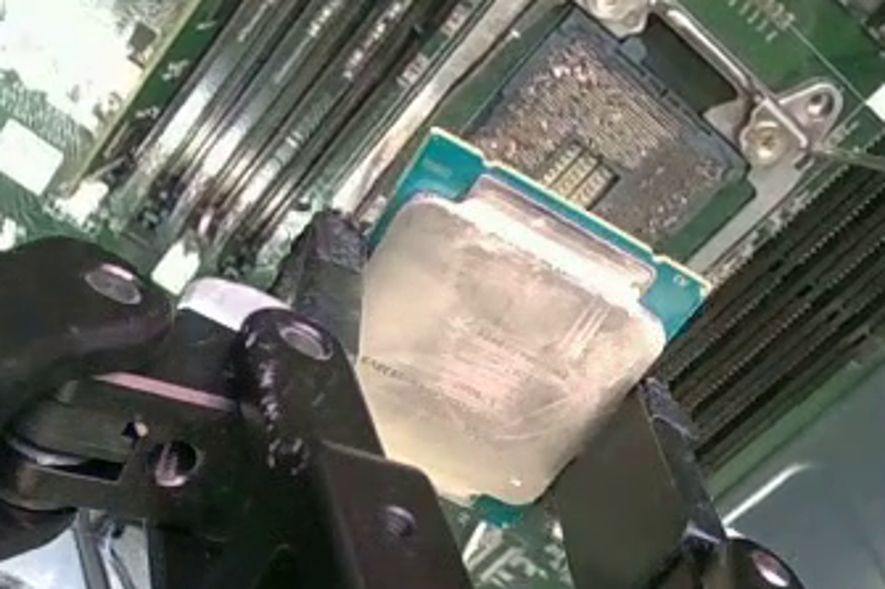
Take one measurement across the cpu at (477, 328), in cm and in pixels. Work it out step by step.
Actual size: about 4.1 cm
Endpoints: (365, 263), (611, 407)
Size in pixels = sqrt((611 - 365)^2 + (407 - 263)^2) = 285 px
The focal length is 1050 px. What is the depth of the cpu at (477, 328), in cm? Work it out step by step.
Distance from the camera = focal length * actual size / size in pixels = 1050 * 4.1 / 285 = 15.1 cm
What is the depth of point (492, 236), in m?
0.135
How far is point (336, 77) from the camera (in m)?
0.212
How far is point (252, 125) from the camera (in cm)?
21.7
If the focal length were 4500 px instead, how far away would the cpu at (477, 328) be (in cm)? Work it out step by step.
Distance from the camera = focal length * actual size / size in pixels = 4500 * 4.1 / 285 = 64.7 cm
